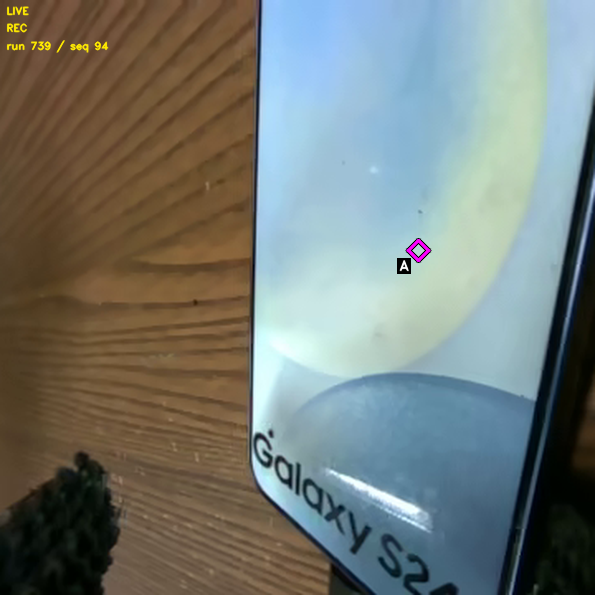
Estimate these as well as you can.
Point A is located 4.5 centimetres from the end effector's fingertips.
